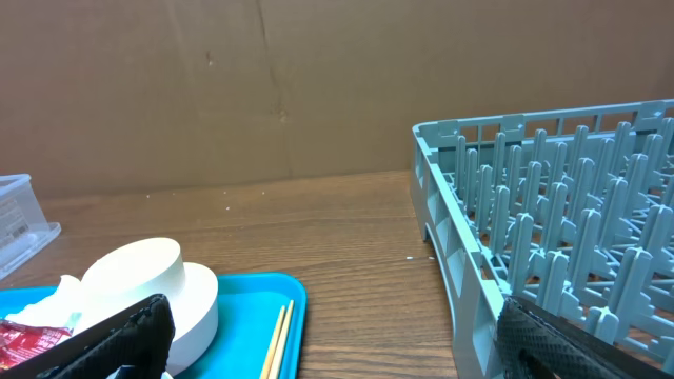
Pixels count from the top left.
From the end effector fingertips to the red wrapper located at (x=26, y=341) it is 37.6cm.
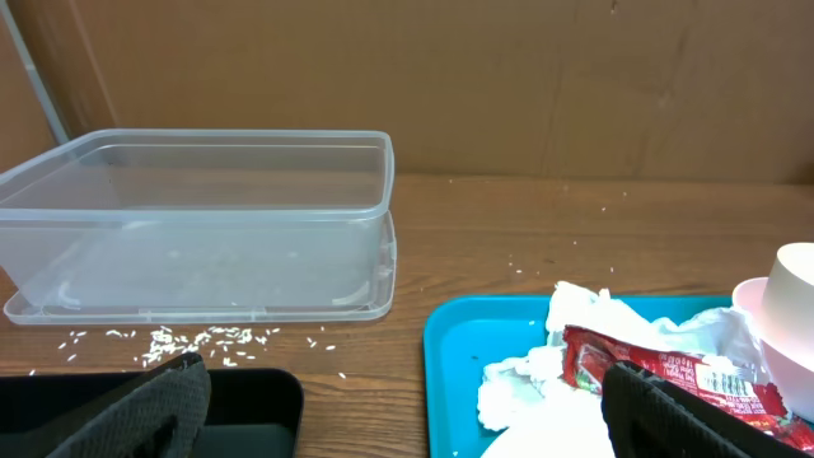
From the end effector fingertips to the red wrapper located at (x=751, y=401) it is 28.3cm.
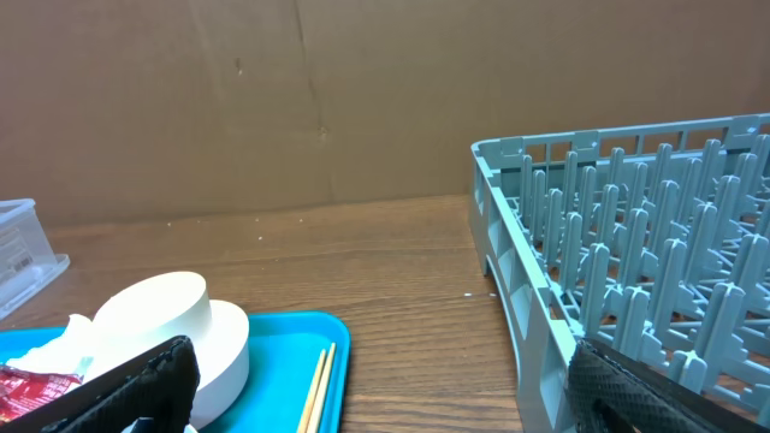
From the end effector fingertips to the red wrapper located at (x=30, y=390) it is 37.6cm.
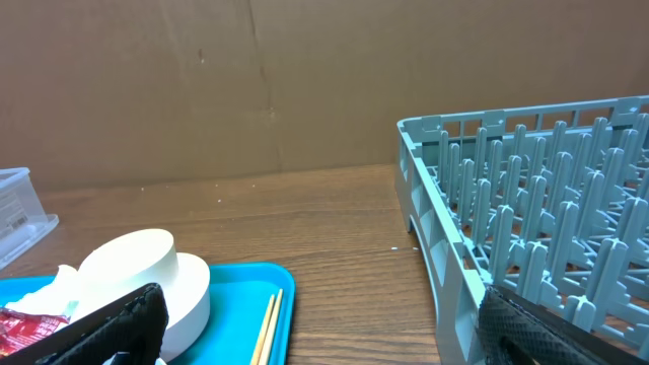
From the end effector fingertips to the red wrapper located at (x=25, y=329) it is 37.6cm.
